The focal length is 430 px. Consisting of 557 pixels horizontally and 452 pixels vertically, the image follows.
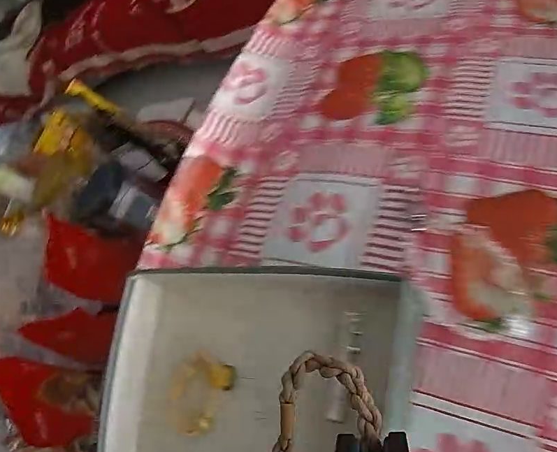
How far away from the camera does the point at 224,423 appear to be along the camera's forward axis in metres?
0.254

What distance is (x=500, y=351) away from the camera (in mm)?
191

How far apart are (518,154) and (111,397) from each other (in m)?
0.324

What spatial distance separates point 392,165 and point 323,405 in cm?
15.9

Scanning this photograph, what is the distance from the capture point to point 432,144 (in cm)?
26.8

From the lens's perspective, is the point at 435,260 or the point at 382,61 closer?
the point at 435,260

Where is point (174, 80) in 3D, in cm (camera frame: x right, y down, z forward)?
(-40.0, -55.5, 152.3)

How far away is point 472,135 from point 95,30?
168.8 cm

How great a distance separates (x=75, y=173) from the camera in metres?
0.697

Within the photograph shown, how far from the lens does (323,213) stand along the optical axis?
28.9cm

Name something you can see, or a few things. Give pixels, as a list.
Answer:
- brown braided bracelet (302, 381)

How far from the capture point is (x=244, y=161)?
36.0cm

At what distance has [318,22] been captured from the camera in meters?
0.403

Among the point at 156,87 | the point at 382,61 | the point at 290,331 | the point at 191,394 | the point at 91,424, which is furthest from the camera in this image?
the point at 156,87

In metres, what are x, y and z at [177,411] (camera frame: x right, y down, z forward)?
(-0.077, 0.126, 0.281)

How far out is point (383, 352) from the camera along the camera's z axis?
8.66 inches

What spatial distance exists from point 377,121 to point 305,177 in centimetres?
6.5
